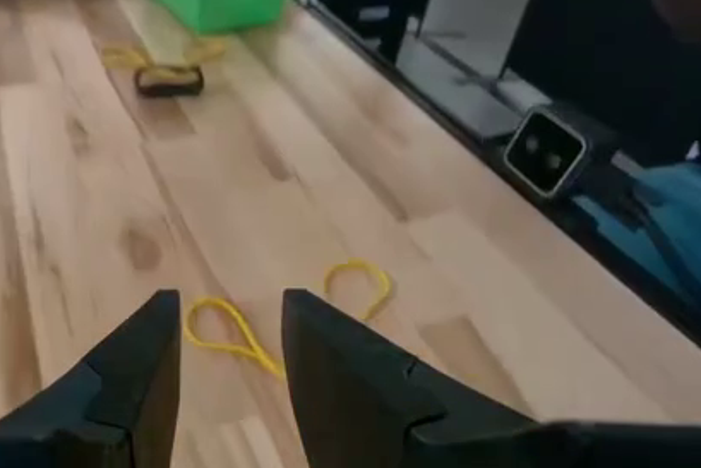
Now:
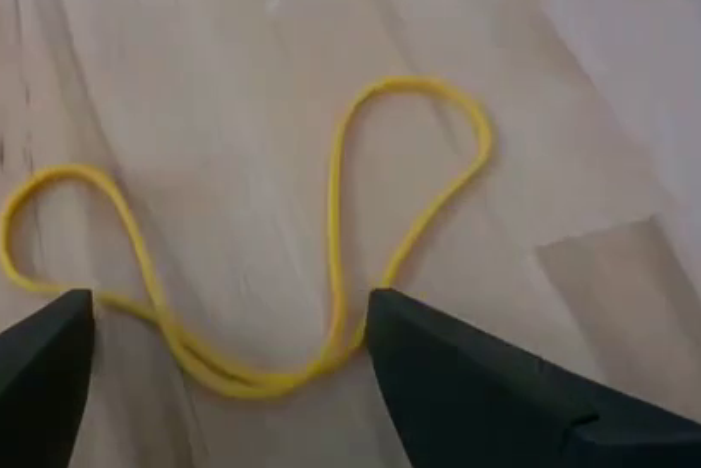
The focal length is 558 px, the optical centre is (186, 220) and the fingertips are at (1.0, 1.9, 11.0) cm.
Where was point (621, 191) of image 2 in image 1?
[451, 305]
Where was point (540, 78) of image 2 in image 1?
[410, 260]
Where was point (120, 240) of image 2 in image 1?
[235, 326]
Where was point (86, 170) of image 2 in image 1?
[217, 300]
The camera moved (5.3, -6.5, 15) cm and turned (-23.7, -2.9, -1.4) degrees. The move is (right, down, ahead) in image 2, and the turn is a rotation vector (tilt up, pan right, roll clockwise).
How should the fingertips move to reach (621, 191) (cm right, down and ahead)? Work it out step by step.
Match in image 1: (451, 305)
Lens distortion: small
Without the rotation = (451, 305) rotated by (23.7, 2.9, 1.4) degrees = (494, 77)
Parallax in x = 494 - 621 = -127 px
Pixels from centre = 494 - 186 = 308 px
Depth = (focal length · move right - pixels from centre · move ahead) / parallax = (558 · 5.3 - 308 · 15) / (-127) = (2957.4 - 4620) / (-127) = -1662.6 / (-127) = 13.1 cm
Right of the camera ≈ 10.4 cm
Down from the camera ≈ -0.7 cm
From the fingertips = (right, down, depth) - fingertips = (10.4, -0.7, 13.1) - (1.0, 1.9, 11.0) = (9.4, -2.6, 2.1) cm
Is that point where the fingertips would close? no
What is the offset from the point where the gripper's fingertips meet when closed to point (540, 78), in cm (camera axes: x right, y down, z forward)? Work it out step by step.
Match in image 1: (410, 260)
Lens distortion: small
Without the rotation = (410, 260) rotated by (23.7, 2.9, 1.4) degrees = (460, 26)
Parallax in x = 460 - 540 = -80 px
Pixels from centre = 460 - 186 = 274 px
Depth = (focal length · move right - pixels from centre · move ahead) / parallax = (558 · 5.3 - 274 · 15) / (-80) = (2957.4 - 4110) / (-80) = -1152.6 / (-80) = 14.4 cm
Right of the camera ≈ 9.3 cm
Down from the camera ≈ -3.7 cm
From the fingertips = (right, down, depth) - fingertips = (9.3, -3.7, 14.4) - (1.0, 1.9, 11.0) = (8.3, -5.6, 3.4) cm
Is that point where the fingertips would close? no
